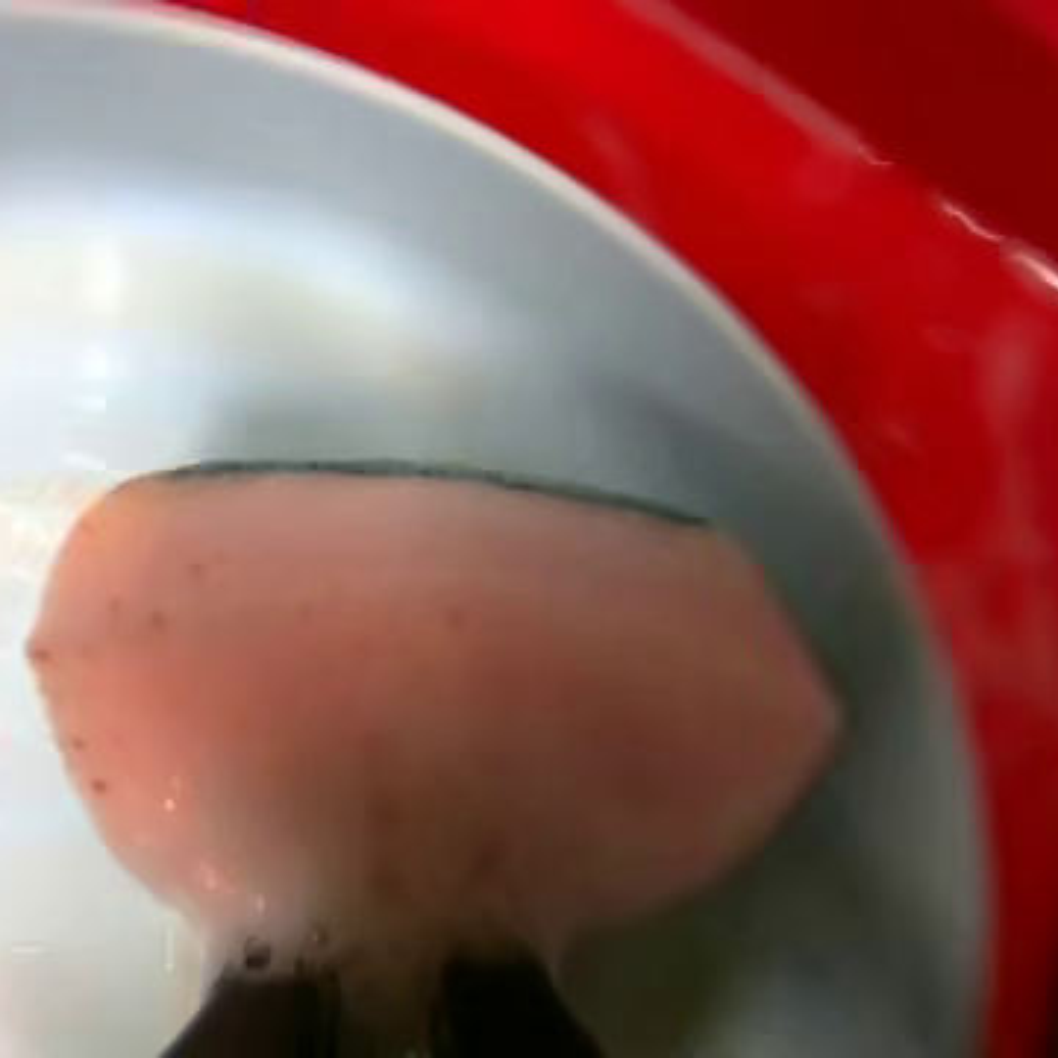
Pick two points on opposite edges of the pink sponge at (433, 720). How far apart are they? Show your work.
Physical size ≈ 3.7 cm
Edge pixels: (433, 480), (433, 944)
Size in pixels = 944 - 480 = 464 px
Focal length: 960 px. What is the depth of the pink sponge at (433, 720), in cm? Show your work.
Depth = focal length × physical size / size in pixels = 960 × 3.7 / 464 = 7.7 cm
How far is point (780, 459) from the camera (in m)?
0.101
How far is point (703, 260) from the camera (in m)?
0.104
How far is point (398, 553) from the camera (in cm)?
8.0
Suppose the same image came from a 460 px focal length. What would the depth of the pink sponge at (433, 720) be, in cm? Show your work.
Depth = focal length × physical size / size in pixels = 460 × 3.7 / 464 = 3.7 cm
